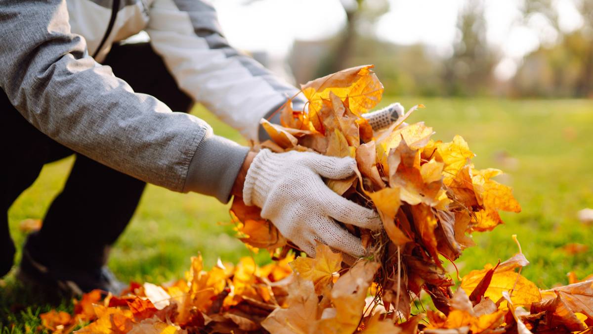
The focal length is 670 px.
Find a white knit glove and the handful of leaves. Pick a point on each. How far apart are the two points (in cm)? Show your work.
White knit glove: pixel (307, 199), depth ≈ 87.2 cm
Handful of leaves: pixel (388, 186), depth ≈ 85.4 cm
Offset across the image ≈ 10.4 cm
Depth offset = 87.2 − 85.4 = 1.8 cm
Distance = √(offset across the image² + depth offset²) = √(10.4² + 1.8²) = 10.6 cm
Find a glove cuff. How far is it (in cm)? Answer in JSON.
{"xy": [260, 177], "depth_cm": 91.2}
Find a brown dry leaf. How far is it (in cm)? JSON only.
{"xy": [505, 282], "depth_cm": 91.8}
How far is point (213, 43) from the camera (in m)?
1.212
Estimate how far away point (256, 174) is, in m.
0.917
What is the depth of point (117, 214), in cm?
125.9
